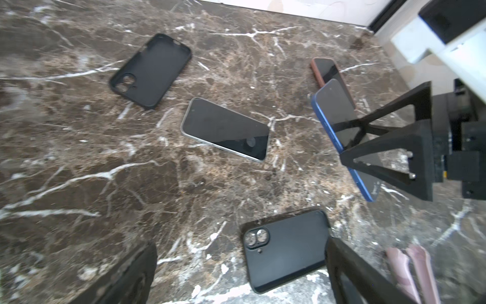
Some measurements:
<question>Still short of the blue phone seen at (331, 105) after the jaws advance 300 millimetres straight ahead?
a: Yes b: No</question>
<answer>b</answer>
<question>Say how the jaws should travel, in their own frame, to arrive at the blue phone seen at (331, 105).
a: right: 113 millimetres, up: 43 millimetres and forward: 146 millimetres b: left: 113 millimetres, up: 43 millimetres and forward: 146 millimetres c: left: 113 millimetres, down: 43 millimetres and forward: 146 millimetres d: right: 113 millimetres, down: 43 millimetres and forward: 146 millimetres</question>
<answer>a</answer>
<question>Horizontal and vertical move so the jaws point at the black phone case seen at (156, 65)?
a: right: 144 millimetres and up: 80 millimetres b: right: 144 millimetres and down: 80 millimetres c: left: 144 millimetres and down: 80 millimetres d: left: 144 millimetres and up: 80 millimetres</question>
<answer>d</answer>
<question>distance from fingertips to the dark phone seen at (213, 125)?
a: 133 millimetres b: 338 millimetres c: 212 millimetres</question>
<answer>c</answer>
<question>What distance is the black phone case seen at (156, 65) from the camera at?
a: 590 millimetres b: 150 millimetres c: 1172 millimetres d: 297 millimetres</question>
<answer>d</answer>
